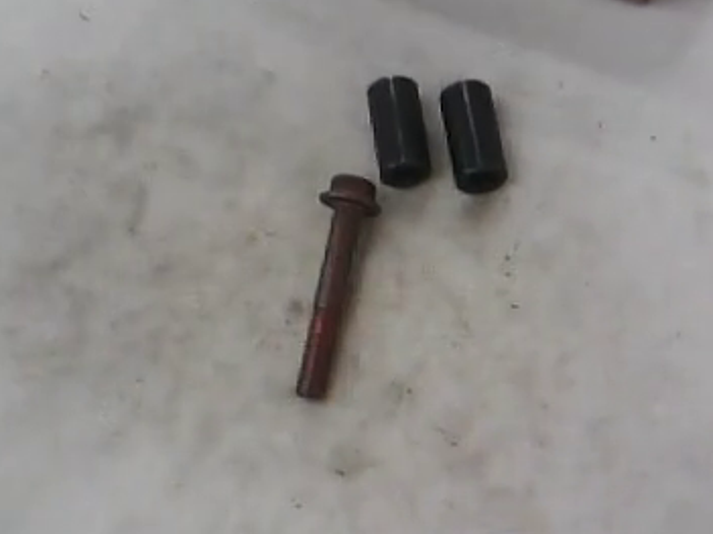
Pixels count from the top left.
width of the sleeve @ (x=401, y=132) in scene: 1.7 centimetres.
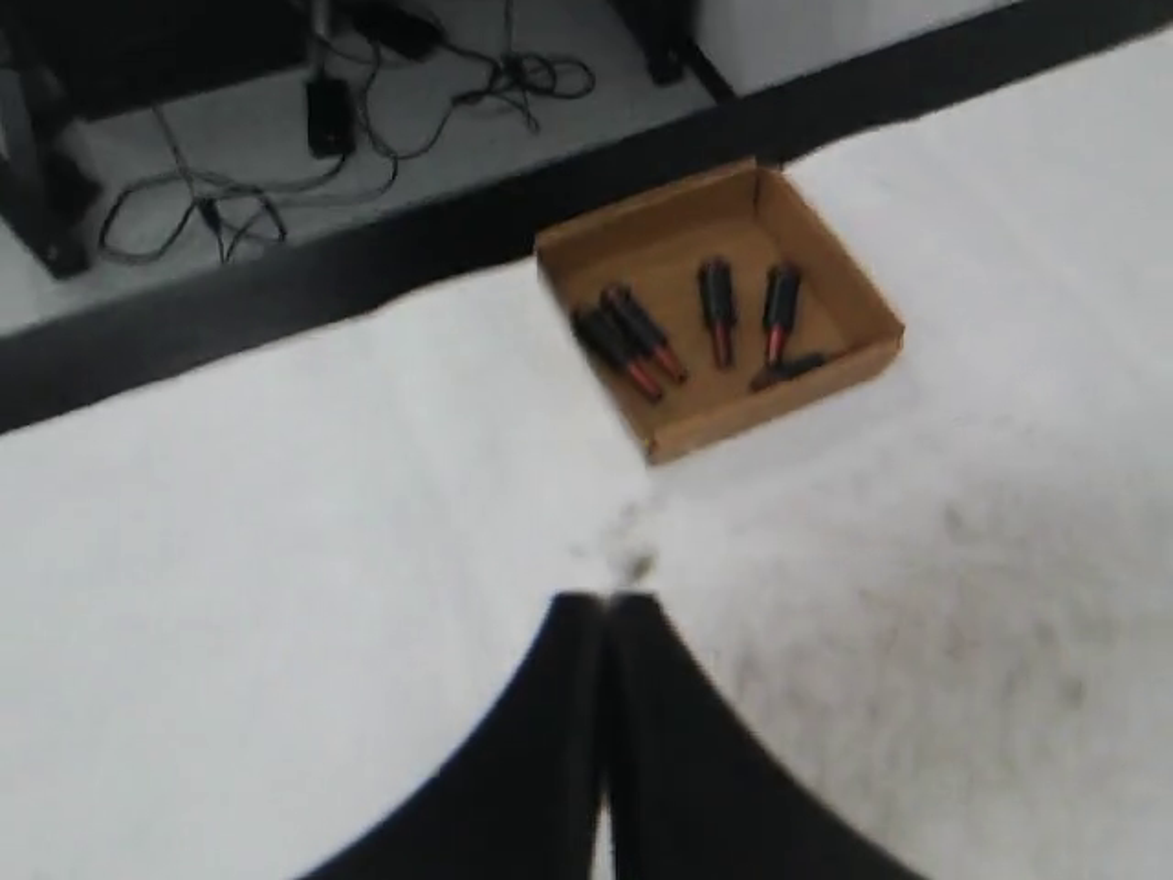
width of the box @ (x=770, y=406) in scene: 16.9 centimetres.
